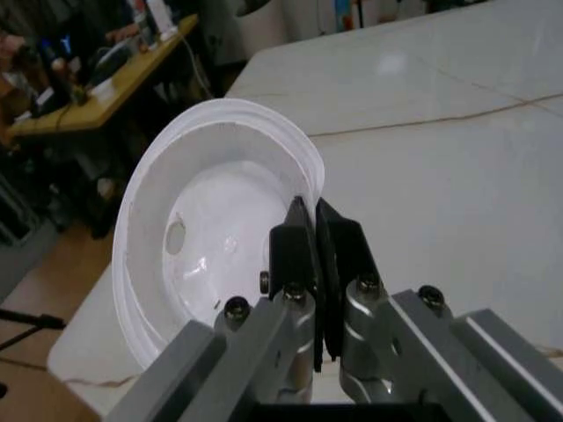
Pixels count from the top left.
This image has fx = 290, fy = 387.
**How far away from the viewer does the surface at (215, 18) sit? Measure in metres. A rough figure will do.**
2.6 m

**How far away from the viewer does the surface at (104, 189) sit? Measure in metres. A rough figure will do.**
1.8 m

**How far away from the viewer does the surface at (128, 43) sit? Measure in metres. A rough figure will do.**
1.5 m

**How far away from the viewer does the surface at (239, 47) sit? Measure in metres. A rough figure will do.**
2.7 m

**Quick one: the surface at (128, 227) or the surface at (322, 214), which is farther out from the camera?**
The surface at (128, 227)

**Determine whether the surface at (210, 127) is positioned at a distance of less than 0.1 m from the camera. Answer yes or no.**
No

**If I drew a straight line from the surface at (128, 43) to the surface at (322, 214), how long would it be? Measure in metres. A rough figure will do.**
1.7 m

